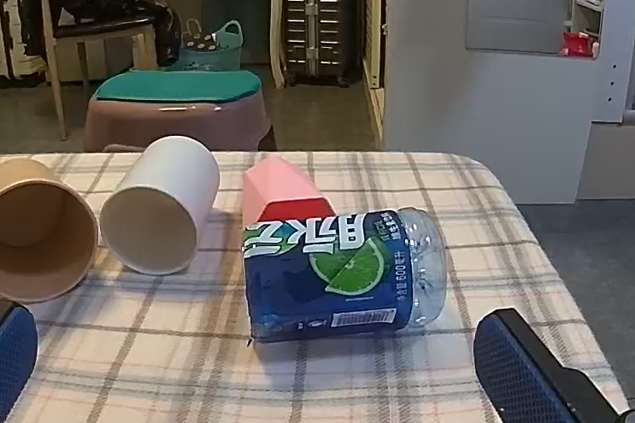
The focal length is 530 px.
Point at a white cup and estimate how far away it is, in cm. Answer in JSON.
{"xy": [155, 215], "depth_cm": 34.9}
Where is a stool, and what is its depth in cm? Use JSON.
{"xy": [137, 108], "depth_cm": 88.5}
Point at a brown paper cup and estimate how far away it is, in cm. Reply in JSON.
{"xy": [32, 227], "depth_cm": 38.6}
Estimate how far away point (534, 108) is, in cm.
127.6
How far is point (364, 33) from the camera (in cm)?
240.6
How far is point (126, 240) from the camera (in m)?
0.356
